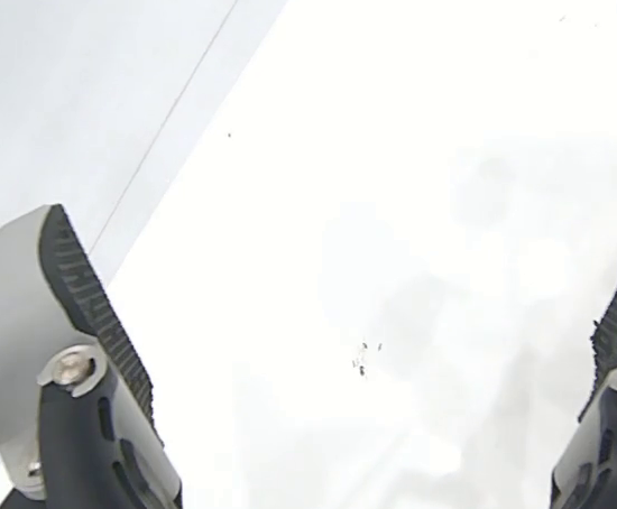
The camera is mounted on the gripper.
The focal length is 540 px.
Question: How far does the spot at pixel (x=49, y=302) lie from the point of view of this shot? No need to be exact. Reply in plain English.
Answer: 8 cm.

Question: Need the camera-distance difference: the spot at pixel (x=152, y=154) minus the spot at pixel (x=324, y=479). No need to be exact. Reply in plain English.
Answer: by 92 cm

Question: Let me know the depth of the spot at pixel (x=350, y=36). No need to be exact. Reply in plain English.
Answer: Somewhere near 24 cm.

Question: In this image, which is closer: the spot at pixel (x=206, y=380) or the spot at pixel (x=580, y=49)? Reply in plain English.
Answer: the spot at pixel (x=580, y=49)

